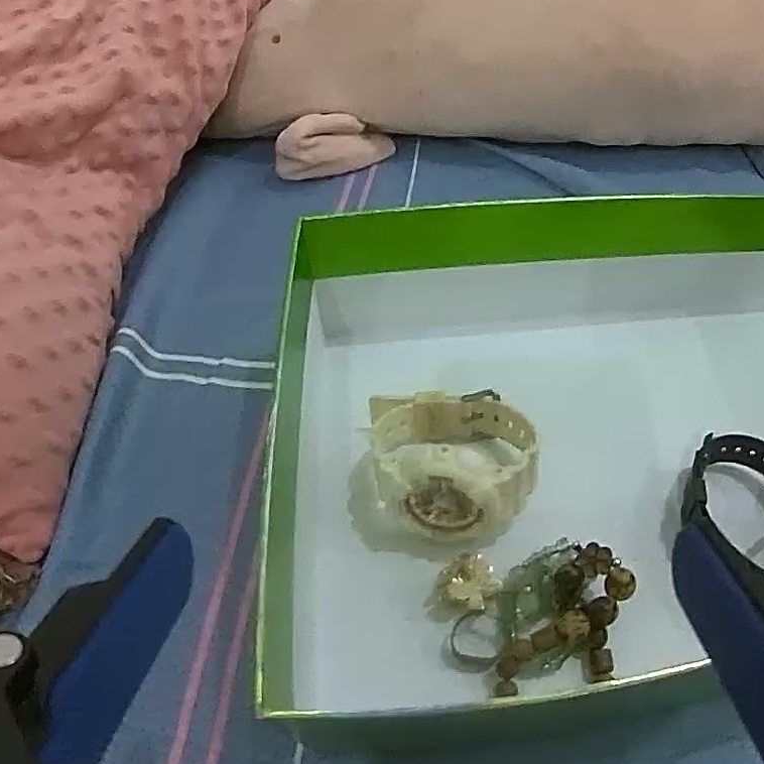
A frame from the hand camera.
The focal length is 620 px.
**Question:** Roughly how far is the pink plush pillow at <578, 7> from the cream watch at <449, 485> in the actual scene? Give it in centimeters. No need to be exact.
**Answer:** about 34 centimetres

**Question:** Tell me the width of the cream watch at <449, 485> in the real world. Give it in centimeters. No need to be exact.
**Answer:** about 6 centimetres

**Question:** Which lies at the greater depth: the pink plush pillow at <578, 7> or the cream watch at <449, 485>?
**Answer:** the pink plush pillow

